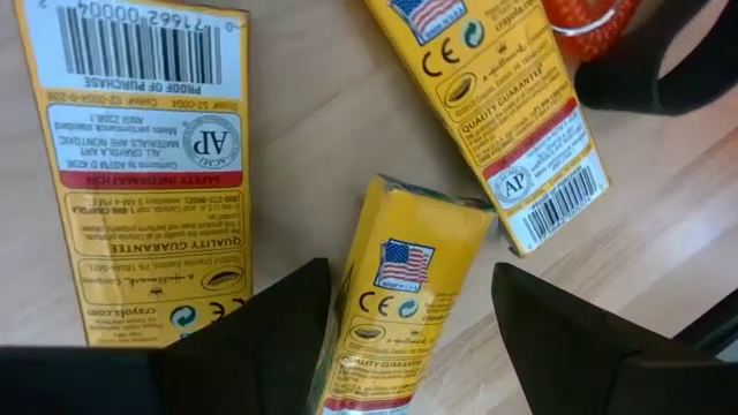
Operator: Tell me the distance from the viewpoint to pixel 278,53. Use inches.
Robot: Approximately 3.9 inches.
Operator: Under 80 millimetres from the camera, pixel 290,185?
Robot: No
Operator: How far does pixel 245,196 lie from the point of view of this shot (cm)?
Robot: Somewhere near 9.2 centimetres.
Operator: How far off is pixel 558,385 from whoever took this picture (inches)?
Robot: Somewhere near 2.9 inches.
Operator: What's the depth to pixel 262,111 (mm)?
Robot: About 102 millimetres.
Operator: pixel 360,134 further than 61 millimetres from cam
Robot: Yes
